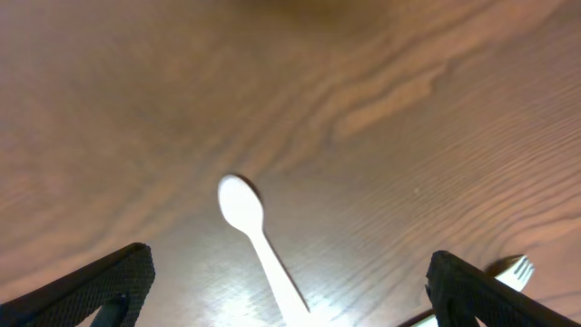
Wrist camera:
- Is the gripper's aim off the white spoon seen at (241, 205) by no more than 4.3 centimeters?
- nope
- What's the along-axis gap between the gripper tips and the white spoon seen at (241, 205)?
- 15.4 centimeters
